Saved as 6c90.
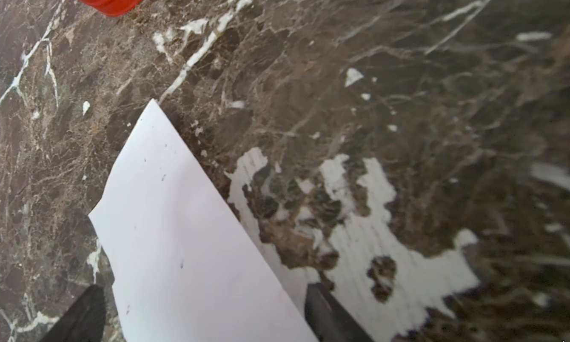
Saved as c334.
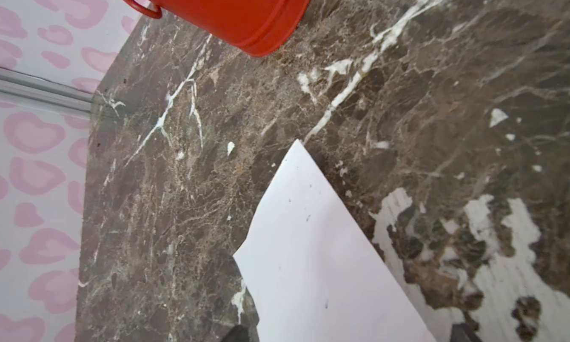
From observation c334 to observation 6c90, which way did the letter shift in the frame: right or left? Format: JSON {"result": "left"}
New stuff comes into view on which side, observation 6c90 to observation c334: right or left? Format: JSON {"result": "left"}
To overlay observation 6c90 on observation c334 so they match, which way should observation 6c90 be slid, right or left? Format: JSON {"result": "right"}
